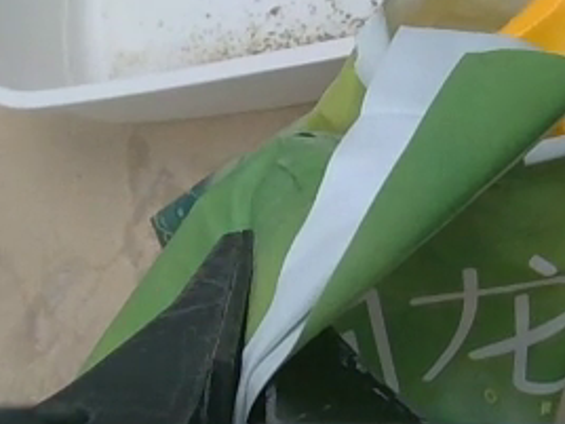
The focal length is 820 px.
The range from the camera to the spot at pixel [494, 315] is 17.2 cm.
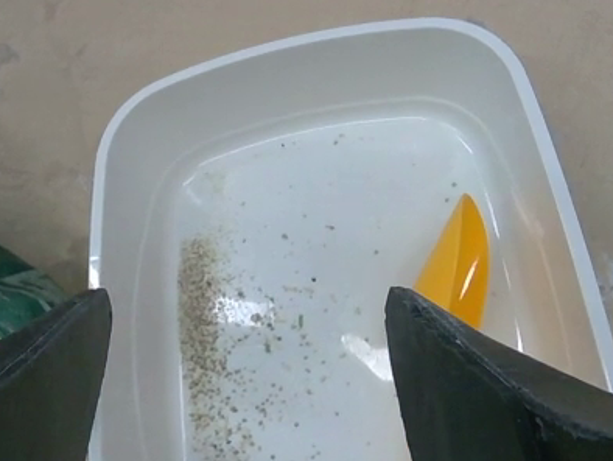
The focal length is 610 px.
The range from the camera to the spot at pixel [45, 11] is 56.0 cm.
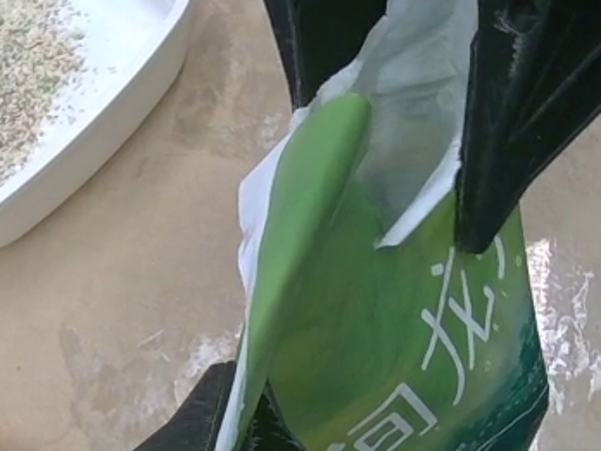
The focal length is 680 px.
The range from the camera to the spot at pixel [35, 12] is 52.7 cm.
